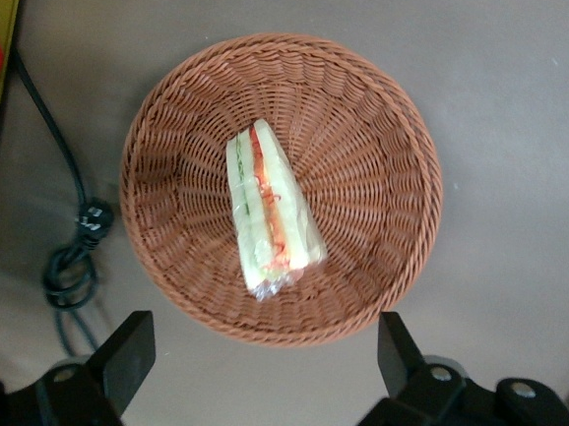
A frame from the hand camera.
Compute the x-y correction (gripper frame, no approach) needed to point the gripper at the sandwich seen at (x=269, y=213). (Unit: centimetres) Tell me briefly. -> About 1.0 cm to the left and 1.5 cm up.
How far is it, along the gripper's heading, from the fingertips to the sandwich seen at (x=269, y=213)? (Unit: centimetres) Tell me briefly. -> 14.3 cm from the fingertips.
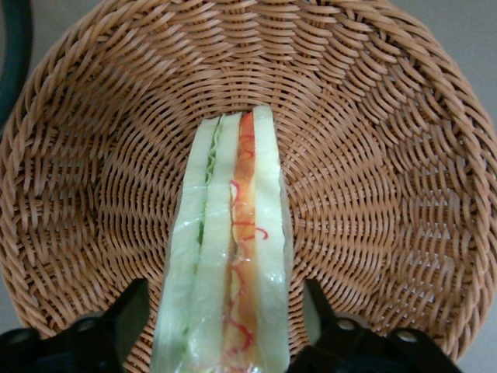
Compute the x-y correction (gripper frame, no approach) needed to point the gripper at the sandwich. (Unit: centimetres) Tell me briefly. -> About 0.3 cm to the right and 3.0 cm up.
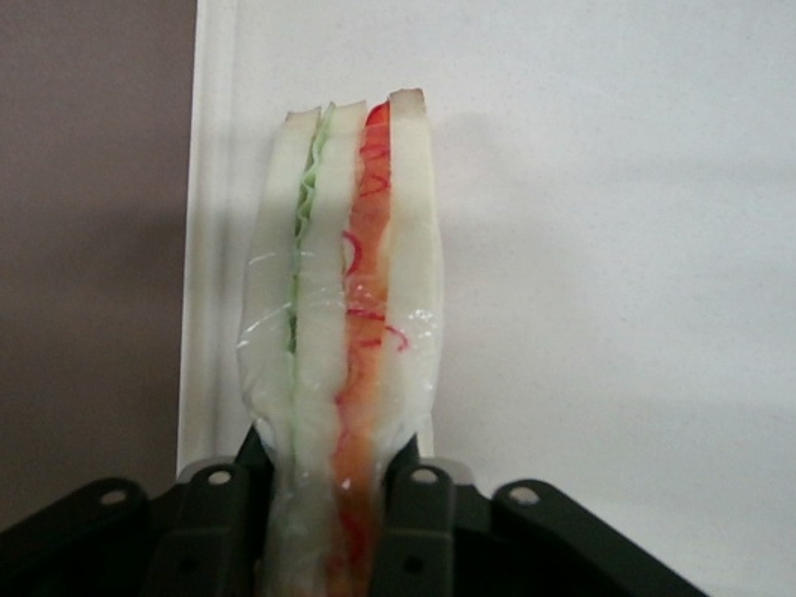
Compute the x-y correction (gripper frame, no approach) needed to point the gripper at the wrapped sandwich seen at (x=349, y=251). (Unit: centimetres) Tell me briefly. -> About 0.4 cm to the right and 5.4 cm up.
